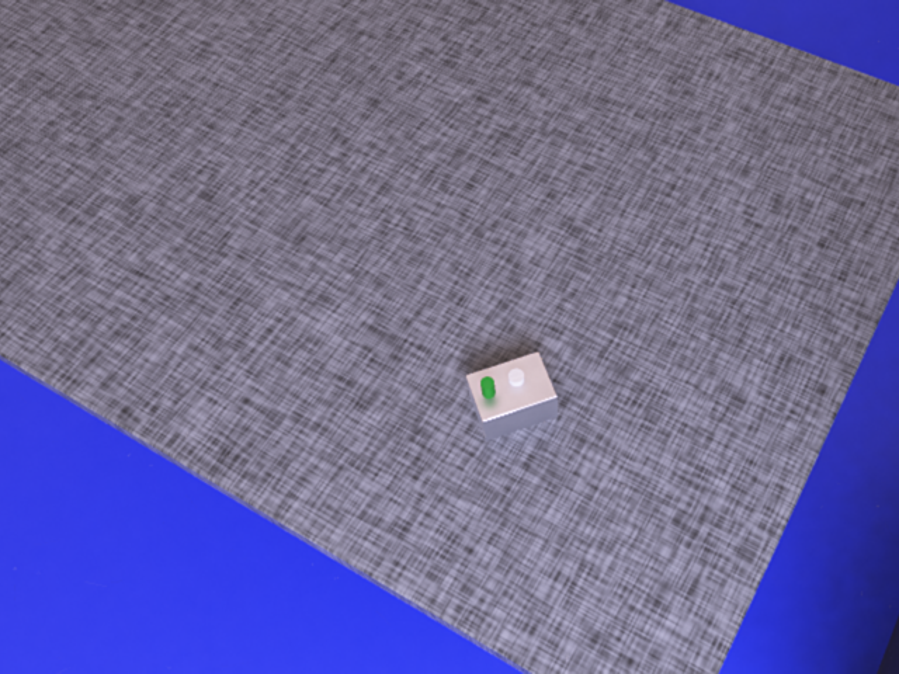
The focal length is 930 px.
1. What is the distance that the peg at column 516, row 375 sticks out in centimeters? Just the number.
0.7
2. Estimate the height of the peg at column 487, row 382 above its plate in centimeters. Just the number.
1.9
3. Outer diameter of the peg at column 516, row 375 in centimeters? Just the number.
1.4
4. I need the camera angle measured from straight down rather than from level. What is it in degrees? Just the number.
30
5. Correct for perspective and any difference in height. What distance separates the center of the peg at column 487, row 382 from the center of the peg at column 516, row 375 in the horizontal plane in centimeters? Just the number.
2.7
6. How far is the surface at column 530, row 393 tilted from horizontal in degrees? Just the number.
0
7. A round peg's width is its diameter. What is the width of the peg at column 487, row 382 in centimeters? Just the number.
1.2
